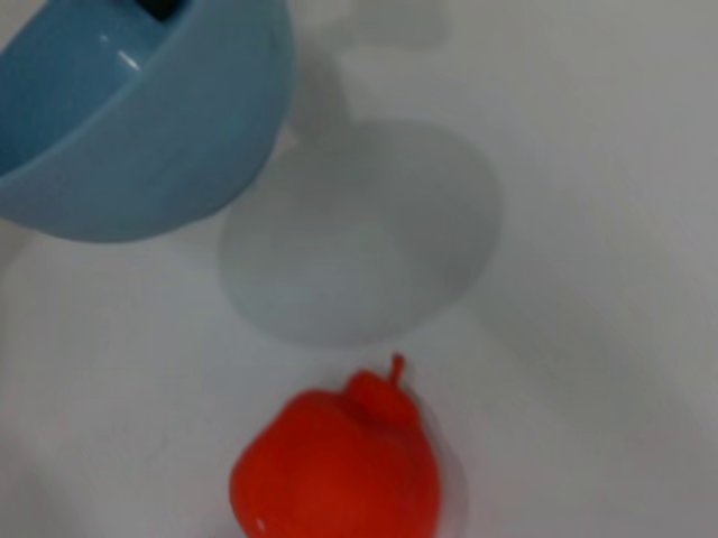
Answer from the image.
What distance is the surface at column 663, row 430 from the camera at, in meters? Around 0.273 m
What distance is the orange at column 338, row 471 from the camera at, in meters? Around 0.242 m
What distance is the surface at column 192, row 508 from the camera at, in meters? Around 0.304 m
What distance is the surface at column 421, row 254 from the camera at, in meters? Around 0.344 m
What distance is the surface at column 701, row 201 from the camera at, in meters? Around 0.321 m
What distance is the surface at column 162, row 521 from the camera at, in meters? Around 0.304 m
